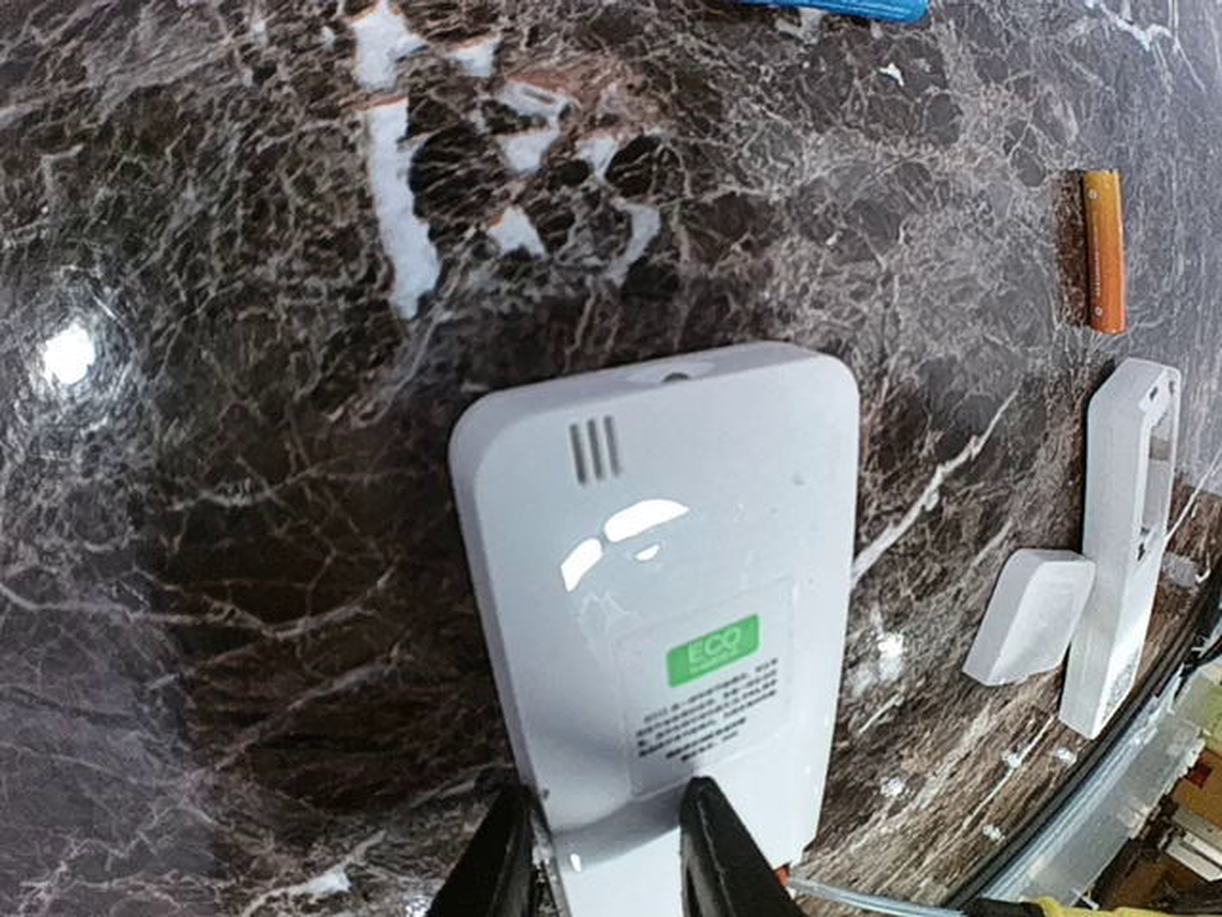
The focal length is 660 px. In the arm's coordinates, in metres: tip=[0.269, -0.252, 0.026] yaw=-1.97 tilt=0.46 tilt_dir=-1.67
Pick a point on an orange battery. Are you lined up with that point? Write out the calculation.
Orange battery: at (1100, 186)
Where the gripper would land: (610, 807)
Error right in the picture ≈ 0.139 m
Error up in the picture ≈ 0.108 m
Picture right, in the arm's axes = (cos(yaw), sin(yaw)) = (cos(-1.97), sin(-1.97)) = (-0.389, -0.921)
Picture up, in the arm's axes = (-sin(yaw), cos(yaw)) = (0.921, -0.389)
Move = error right × picture right + error up × picture up = 0.139 × (-0.389, -0.921) + 0.108 × (0.921, -0.389) = (0.045, -0.170) m
Target = tip + move = (0.269, -0.252) + (0.045, -0.170) = (0.314, -0.422) m
Length of the move = √(0.045² + (-0.170)²) = 0.176 m
Lined up (within 0.02 m)? 0.176 ≥ 0.02, so no
